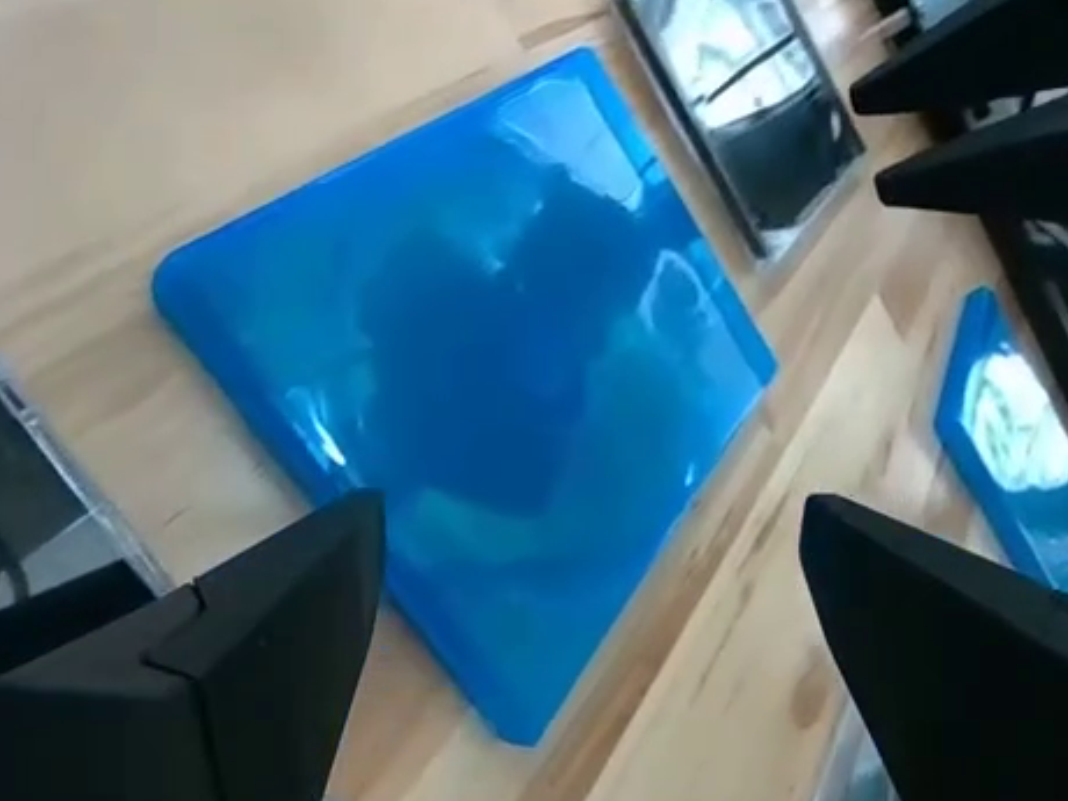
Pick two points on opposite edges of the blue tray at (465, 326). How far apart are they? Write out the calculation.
Physical size ≈ 13.4 cm
Edge pixels: (360, 161), (659, 546)
Size in the image = √((659 - 360)² + (546 - 161)²) = 487 px
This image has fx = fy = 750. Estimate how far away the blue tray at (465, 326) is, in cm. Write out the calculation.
Depth = focal length · physical size / size in the image = 750 · 13.4 / 487 = 20.6 cm
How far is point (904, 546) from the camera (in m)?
0.086
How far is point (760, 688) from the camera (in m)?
0.257
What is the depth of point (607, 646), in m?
0.216
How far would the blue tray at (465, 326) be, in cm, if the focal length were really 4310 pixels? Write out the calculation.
Depth = focal length · physical size / size in the image = 4310 · 13.4 / 487 = 118.6 cm
